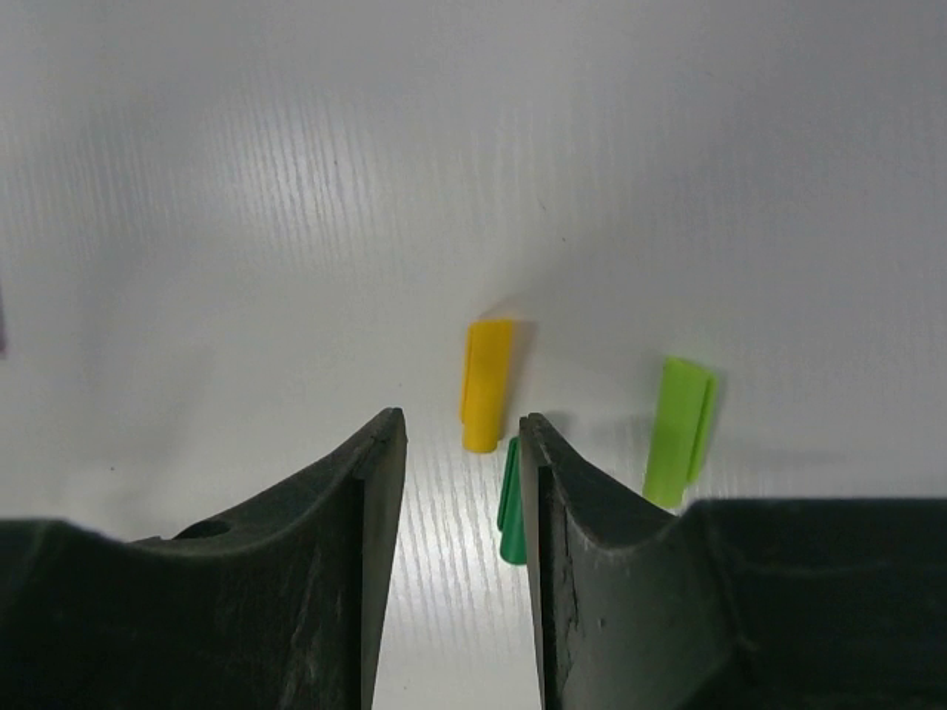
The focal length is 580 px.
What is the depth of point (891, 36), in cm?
13.6
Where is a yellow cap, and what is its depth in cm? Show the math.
Location: (489, 336)
Endpoints: (476, 452), (492, 319)
Size in the image = √((492 − 476)² + (452 − 319)²) = 134 px
True size ≈ 4.1 cm
Distance = focal length × true size / size in the image = 580 × 4.1 / 134 = 17.7 cm
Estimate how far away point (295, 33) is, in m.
0.18
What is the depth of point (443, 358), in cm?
18.4
